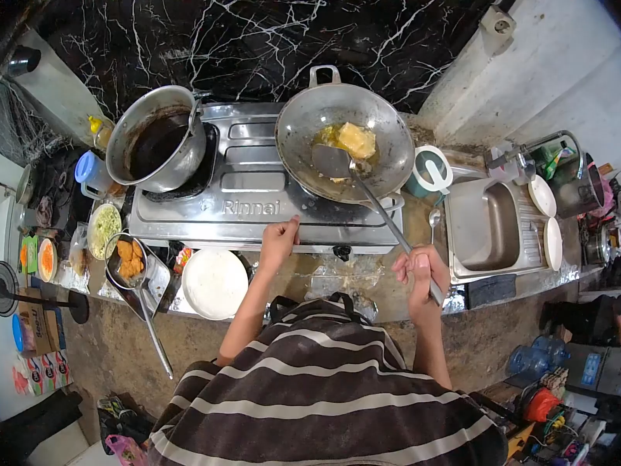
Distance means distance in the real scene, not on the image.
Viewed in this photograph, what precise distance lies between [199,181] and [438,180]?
0.634 m

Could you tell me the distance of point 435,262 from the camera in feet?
0.860

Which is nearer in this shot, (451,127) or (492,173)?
(451,127)

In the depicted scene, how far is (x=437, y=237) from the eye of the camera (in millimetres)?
646

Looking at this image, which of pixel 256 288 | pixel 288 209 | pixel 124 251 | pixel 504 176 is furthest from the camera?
pixel 504 176

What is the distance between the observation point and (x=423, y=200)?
26.37 inches

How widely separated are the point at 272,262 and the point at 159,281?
1.408 ft

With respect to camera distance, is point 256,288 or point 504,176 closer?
point 256,288

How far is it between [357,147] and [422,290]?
1.205ft

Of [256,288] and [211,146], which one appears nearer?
[256,288]

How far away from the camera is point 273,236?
1.510ft

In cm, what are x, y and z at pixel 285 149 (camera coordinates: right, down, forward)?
(-5.1, -16.6, 45.5)

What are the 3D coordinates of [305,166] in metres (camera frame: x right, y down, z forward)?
(-0.011, -0.137, 0.479)

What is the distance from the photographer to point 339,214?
0.525 meters

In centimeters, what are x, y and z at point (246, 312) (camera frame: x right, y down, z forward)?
(-11.9, 14.7, 41.4)

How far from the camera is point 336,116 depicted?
52.9 cm

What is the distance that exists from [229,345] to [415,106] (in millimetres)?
779

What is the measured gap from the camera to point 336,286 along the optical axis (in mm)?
619

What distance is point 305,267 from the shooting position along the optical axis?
0.626 metres

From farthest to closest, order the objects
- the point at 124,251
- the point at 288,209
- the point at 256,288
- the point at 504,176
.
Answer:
the point at 504,176
the point at 124,251
the point at 288,209
the point at 256,288

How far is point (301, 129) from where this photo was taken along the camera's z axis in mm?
499

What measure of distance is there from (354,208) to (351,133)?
0.178m

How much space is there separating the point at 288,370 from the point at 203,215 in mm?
388
